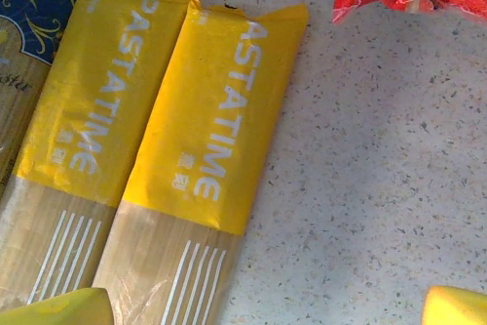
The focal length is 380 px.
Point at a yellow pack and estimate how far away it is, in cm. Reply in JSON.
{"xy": [204, 146], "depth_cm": 22.9}
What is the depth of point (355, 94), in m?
0.253
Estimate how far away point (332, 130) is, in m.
0.250
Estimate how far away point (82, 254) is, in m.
0.238
